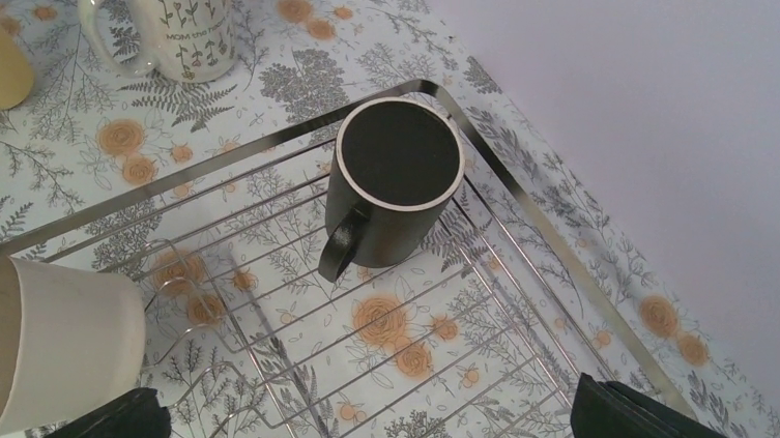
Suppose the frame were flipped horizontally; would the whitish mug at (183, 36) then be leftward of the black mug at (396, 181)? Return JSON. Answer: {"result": "no"}
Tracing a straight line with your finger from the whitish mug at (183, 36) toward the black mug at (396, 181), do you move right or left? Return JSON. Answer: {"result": "right"}
